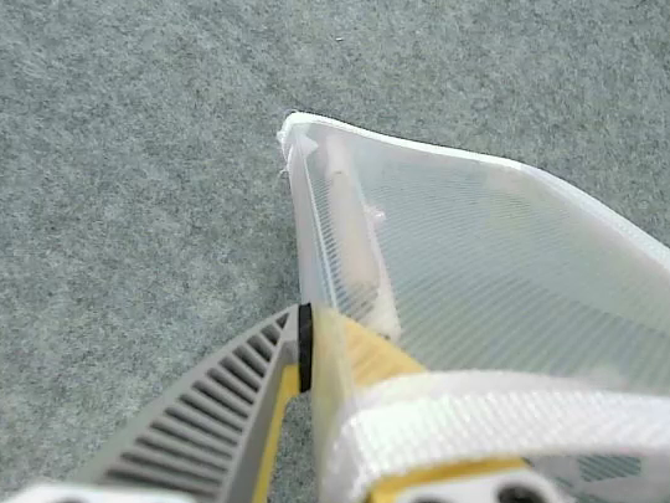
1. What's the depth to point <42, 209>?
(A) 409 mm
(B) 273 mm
B
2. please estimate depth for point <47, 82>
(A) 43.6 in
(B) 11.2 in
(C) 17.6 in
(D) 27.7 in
B
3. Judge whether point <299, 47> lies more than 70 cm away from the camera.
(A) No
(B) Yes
A
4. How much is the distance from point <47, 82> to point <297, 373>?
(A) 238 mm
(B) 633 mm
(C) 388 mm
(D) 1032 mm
A
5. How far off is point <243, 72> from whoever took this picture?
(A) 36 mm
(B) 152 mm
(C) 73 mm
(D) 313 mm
D
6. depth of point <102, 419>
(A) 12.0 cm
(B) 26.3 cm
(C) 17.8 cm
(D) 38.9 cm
B
